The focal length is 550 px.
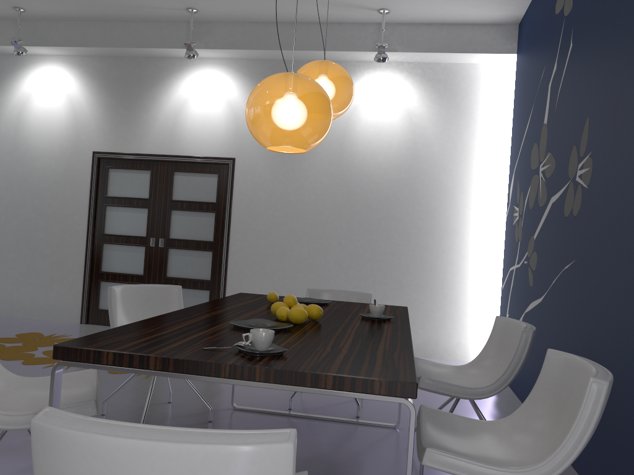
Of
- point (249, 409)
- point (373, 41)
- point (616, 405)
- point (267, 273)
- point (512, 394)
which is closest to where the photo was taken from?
point (616, 405)

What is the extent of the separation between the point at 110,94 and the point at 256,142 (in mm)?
1887

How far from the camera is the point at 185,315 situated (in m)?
2.53

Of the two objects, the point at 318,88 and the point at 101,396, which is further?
the point at 101,396

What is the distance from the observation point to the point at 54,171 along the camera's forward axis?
6613mm

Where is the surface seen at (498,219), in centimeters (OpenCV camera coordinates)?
(193, -19, 583)

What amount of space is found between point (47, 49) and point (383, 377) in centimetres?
643

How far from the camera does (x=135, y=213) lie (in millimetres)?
6486

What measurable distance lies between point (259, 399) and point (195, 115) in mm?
3669

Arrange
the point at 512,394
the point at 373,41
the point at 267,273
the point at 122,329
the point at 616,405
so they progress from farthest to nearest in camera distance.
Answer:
the point at 267,273 → the point at 373,41 → the point at 512,394 → the point at 616,405 → the point at 122,329

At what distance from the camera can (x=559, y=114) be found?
12.6 feet

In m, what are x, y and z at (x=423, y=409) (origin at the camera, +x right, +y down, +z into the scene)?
(0.43, 0.70, 2.22)

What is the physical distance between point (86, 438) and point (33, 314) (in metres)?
6.43

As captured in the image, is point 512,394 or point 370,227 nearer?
point 512,394

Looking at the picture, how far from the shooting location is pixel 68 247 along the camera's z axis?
21.5 feet

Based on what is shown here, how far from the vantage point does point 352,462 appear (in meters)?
2.92

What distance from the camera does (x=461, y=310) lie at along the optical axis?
19.3ft

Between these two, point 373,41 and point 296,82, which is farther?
point 373,41

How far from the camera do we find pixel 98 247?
653 cm

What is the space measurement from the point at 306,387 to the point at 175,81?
5.56m

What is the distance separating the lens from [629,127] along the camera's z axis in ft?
8.55

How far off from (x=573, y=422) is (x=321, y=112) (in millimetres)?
1379

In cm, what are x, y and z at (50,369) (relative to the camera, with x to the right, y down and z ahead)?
(-213, 105, 438)
